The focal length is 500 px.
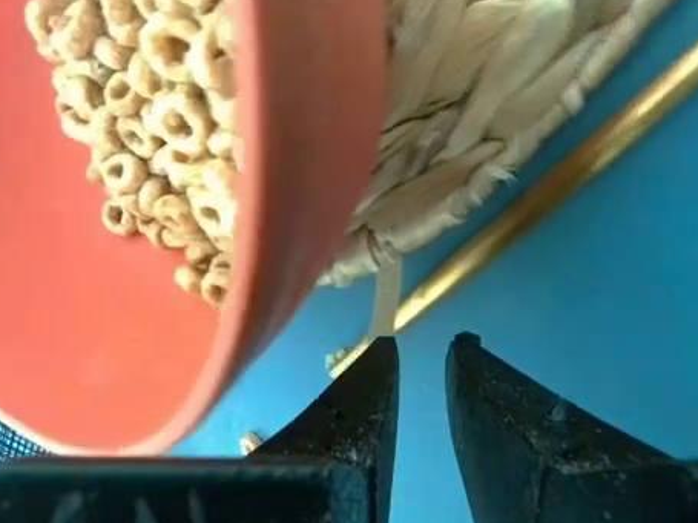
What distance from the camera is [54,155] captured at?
14.5 cm

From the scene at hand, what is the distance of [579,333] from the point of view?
0.356 ft

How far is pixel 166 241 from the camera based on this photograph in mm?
133

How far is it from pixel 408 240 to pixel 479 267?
19mm

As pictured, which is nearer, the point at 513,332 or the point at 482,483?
the point at 482,483

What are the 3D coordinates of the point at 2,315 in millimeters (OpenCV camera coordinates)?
(-87, 14, 127)

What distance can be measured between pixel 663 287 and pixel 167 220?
11.4cm

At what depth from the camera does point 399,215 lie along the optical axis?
0.12 m

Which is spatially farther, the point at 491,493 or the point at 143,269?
the point at 143,269

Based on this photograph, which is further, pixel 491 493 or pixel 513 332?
pixel 513 332

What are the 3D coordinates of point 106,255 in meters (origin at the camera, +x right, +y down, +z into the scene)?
(-0.066, -0.002, 0.138)

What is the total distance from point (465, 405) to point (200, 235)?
7.9cm

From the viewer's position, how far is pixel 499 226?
0.11 m

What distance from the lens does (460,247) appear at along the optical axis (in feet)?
0.40

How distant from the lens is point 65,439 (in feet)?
0.32

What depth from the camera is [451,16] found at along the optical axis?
3.86 inches

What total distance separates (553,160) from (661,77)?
0.080ft

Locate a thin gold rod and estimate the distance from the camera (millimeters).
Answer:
(599, 144), 96 millimeters
